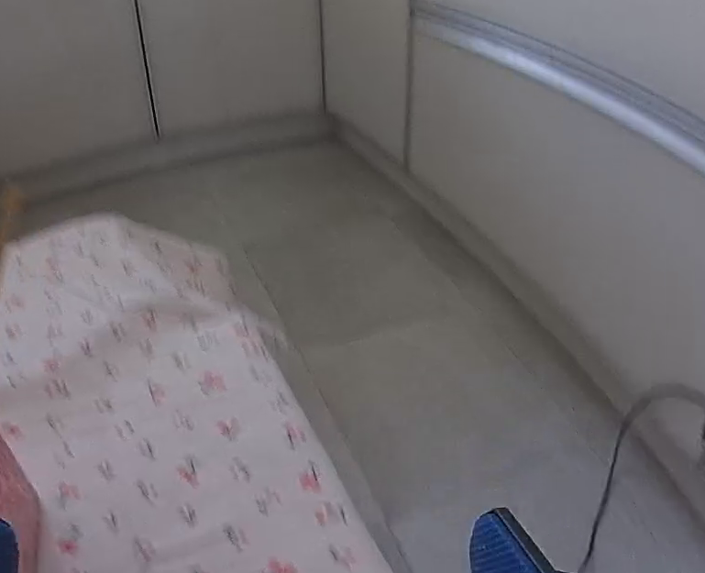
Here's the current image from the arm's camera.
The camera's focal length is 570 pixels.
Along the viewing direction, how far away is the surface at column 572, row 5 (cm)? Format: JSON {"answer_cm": 57}
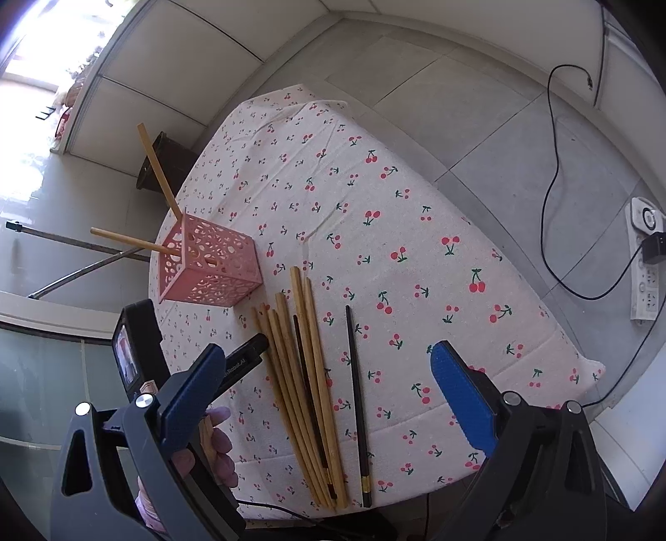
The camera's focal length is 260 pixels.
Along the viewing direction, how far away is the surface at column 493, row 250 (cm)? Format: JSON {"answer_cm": 16}
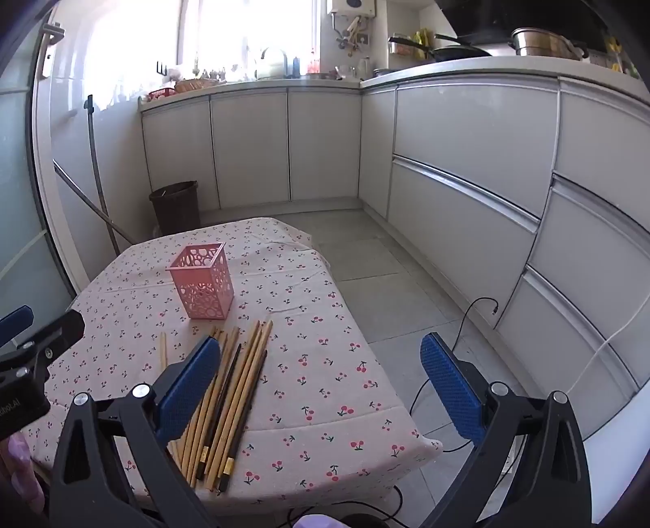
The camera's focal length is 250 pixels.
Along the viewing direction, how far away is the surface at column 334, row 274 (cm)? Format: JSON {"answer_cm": 94}
